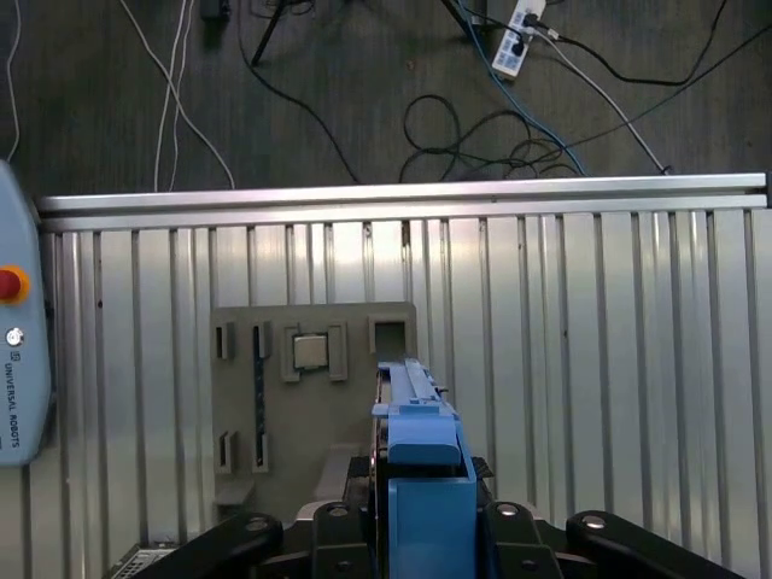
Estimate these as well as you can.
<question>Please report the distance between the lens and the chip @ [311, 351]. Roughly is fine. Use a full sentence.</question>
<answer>The depth of the chip @ [311, 351] is 19 in.</answer>
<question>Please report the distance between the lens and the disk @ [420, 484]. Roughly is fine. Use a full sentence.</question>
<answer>The depth of the disk @ [420, 484] is 5 in.</answer>
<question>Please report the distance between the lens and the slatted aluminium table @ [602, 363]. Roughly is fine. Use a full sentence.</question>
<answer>The depth of the slatted aluminium table @ [602, 363] is 20 in.</answer>
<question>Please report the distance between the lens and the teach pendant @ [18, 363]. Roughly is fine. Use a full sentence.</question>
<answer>The depth of the teach pendant @ [18, 363] is 18 in.</answer>
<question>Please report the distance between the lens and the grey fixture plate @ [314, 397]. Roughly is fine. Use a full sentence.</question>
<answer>The depth of the grey fixture plate @ [314, 397] is 19 in.</answer>
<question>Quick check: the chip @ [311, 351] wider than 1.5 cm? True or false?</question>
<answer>True.</answer>
